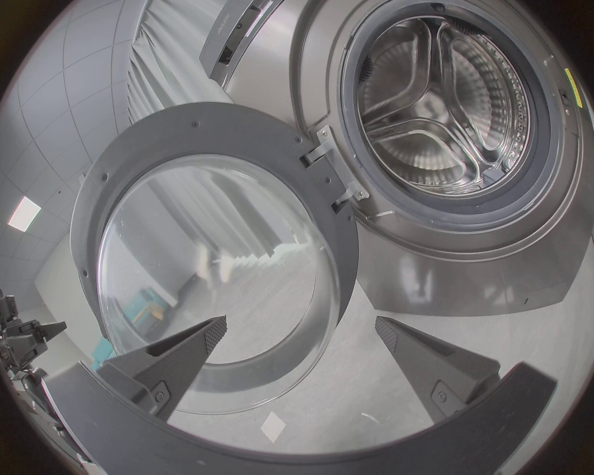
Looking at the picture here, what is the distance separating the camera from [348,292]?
26.6 centimetres

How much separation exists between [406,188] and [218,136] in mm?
302

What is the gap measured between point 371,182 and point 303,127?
0.137 metres

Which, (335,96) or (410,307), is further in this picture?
(410,307)

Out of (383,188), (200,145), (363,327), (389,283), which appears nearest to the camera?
(200,145)

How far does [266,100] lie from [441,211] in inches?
13.02

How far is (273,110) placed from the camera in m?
0.225

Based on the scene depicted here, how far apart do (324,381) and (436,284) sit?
1.358 ft

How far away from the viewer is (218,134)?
0.160 metres

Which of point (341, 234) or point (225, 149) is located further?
point (341, 234)

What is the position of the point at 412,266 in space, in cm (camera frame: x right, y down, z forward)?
(22.7, 5.9, 27.2)

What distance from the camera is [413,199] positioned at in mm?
212

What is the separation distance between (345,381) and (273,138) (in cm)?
58.4

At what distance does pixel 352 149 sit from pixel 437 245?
0.693ft

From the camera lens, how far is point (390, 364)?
0.319 m

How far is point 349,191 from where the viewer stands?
23.2cm

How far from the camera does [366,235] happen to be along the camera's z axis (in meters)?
0.292

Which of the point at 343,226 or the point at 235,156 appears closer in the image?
the point at 235,156

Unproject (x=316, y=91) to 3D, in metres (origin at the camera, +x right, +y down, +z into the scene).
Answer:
(0.028, -0.206, 0.178)

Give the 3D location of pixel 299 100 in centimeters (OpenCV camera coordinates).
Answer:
(0.3, -20.5, 19.6)

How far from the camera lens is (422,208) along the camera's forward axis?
0.206m

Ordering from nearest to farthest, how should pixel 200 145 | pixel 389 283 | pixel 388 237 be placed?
1. pixel 200 145
2. pixel 388 237
3. pixel 389 283

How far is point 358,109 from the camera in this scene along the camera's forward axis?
176 millimetres
